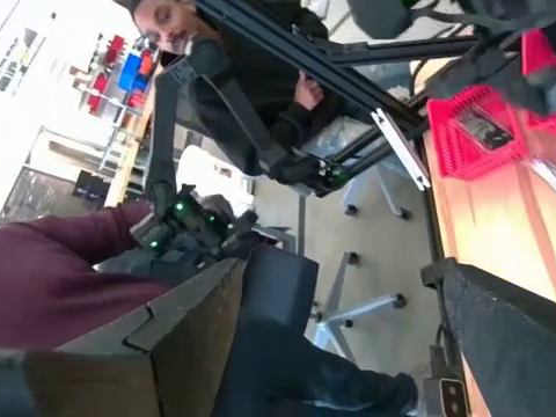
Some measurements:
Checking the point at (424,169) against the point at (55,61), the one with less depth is the point at (424,169).
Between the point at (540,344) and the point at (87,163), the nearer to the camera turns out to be the point at (540,344).
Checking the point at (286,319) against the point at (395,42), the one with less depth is the point at (395,42).
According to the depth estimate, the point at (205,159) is 3.1 m from the camera.
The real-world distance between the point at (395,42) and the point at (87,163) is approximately 4.6 m.
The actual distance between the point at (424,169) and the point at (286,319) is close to 0.9 m.
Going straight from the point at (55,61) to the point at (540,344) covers 5.2 m.
